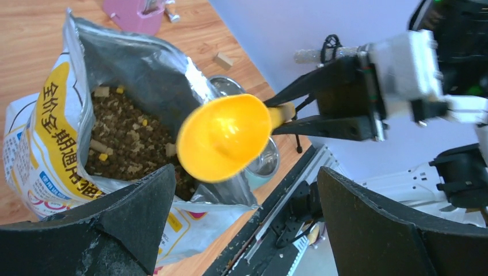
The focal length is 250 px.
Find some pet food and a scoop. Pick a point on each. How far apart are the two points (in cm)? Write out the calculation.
Pet food: at (124, 141), depth ≈ 31.7 cm
Scoop: at (224, 136), depth ≈ 22.4 cm
Difference in the image plane ≈ 13.8 cm
Depth difference = 31.7 − 22.4 = 9.3 cm
Distance = √(difference in the image plane² + depth difference²) = √(13.8² + 9.3²) = 16.6 cm
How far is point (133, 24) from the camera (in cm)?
55.1
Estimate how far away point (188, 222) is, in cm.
25.7
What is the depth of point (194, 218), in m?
0.258
